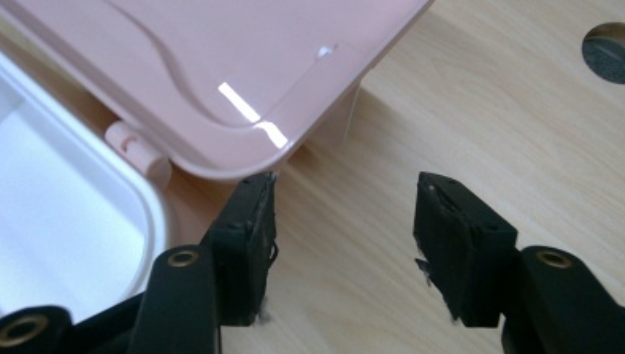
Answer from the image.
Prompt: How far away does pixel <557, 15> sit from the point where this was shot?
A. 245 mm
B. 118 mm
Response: A

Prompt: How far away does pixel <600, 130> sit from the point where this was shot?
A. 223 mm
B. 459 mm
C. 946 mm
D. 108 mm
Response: A

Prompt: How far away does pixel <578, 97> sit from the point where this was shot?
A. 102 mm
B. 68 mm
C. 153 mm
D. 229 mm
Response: D

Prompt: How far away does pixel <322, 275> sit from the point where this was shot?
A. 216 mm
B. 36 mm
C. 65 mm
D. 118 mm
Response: A

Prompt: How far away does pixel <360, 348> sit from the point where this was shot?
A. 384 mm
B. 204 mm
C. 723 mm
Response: B

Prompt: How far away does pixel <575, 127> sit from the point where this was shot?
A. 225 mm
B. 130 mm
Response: A

